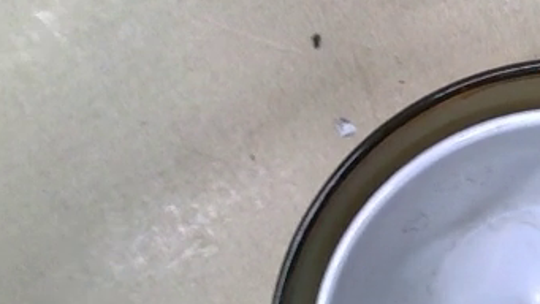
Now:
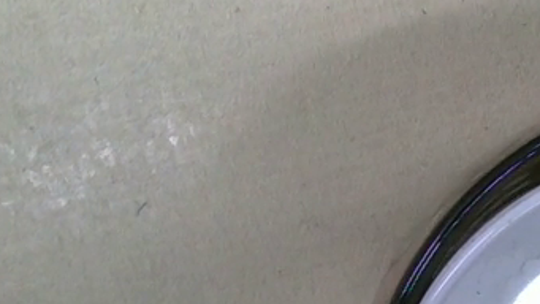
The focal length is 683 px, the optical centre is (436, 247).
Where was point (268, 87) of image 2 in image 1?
out of view
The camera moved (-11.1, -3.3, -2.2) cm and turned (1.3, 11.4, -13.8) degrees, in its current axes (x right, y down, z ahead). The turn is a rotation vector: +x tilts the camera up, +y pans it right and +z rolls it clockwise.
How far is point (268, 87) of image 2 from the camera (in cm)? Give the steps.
Match in image 1: out of view, so can't triangulate
Depth by eye ~ 19.6 cm
